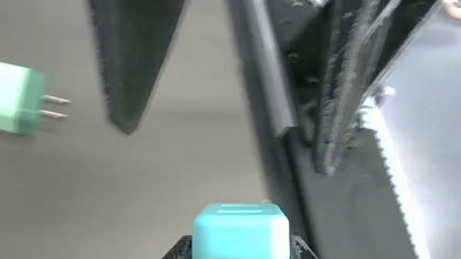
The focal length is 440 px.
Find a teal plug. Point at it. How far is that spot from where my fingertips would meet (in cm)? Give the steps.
Where the fingertips would meet: pixel (240, 247), depth ≈ 14.9 cm
Teal plug: pixel (3, 96), depth ≈ 28.5 cm
Ahead = object depth − fingertip depth = 28.5 − 14.9 = 13.6 cm
Right of the fingertips ≈ -15.3 cm
Down from the fingertips ≈ -8.0 cm
Distance = √(ahead² + right² + down²) = √(13.6² + (-15.3)² + (-8.0)²) = 22.0 cm
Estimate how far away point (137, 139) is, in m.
0.35
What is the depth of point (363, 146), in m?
0.46
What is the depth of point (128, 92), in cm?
14.3
